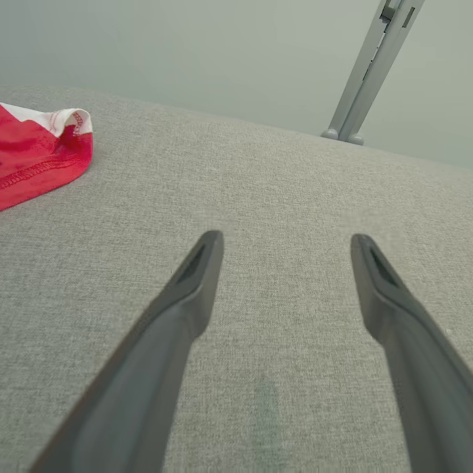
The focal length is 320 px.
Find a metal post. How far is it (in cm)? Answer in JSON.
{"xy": [368, 71], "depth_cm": 60.8}
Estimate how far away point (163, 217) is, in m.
0.209
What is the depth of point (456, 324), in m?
0.210
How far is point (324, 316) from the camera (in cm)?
18.8
